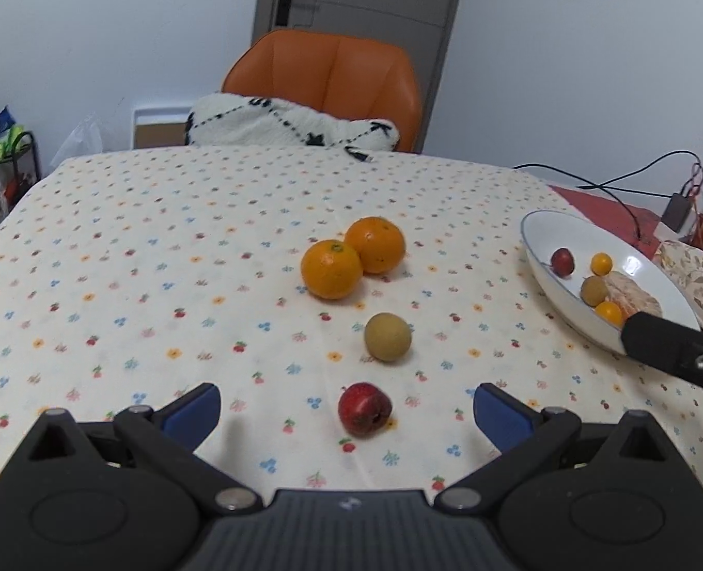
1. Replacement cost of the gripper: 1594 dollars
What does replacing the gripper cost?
Replacing the gripper costs 1594 dollars.
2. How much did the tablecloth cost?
I can't tell the tablecloth's cost from a photo.
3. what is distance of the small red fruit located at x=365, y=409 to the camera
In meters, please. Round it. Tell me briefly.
Maybe 0.17 metres.
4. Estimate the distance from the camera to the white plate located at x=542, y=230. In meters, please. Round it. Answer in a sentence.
It's 0.34 metres away.
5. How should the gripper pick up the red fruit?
Close the jaws gently around its sides so that it isn't bruised.
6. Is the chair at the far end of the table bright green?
No, it's orange-brown.
